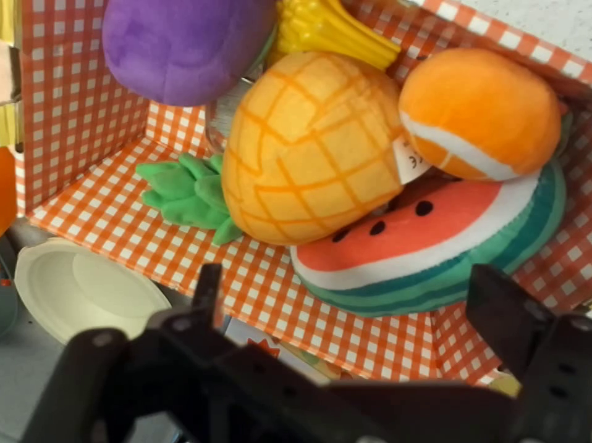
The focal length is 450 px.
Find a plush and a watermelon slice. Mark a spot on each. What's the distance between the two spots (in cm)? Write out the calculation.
Plush: at (308, 165), depth ~ 18.0 cm
Watermelon slice: at (388, 269), depth ~ 19.5 cm
Offset across the image ~ 5.6 cm
Depth offset = 19.5 - 18.0 = 1.5 cm
Distance = sqrt(offset across the image**2 + depth offset**2) = sqrt(5.6**2 + 1.5**2) = 5.8 cm
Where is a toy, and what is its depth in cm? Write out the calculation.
Position in the image: (478, 105)
Edges: (479, 49), (479, 179)
Span in pixels = 179 - 49 = 130 px
Physical span ~ 4.4 cm
Distance from the camera = focal length * physical span / span in pixels = 450 * 4.4 / 130 = 15.2 cm
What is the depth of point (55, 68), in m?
0.217
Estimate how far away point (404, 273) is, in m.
0.191
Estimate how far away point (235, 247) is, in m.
0.271
